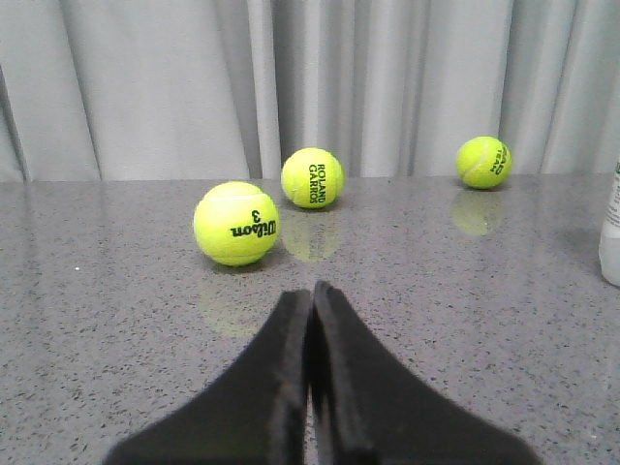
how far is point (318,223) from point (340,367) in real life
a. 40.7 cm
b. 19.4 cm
a.
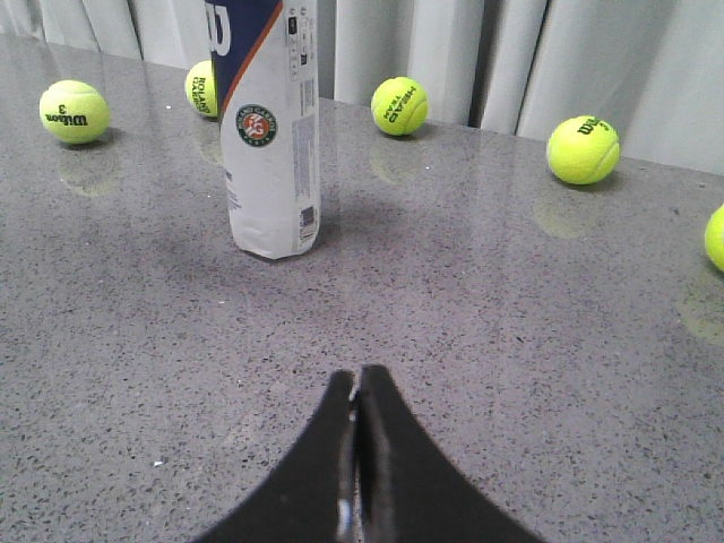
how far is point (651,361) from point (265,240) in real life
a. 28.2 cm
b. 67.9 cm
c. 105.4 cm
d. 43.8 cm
a.
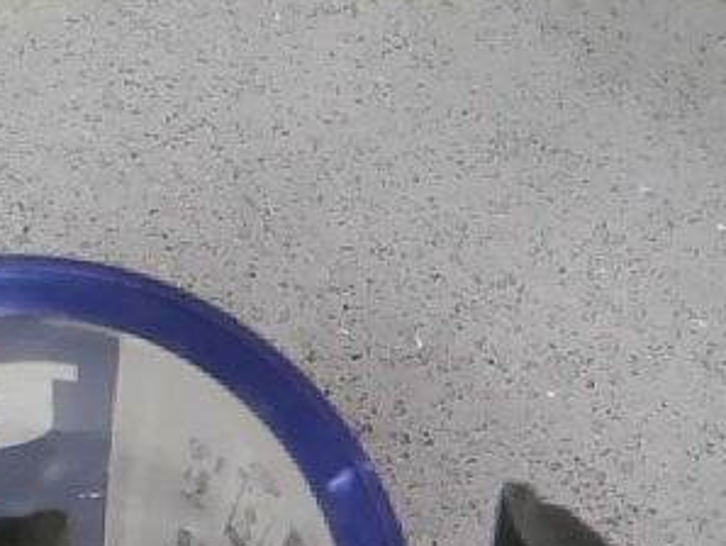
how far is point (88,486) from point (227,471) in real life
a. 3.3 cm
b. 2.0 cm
b.
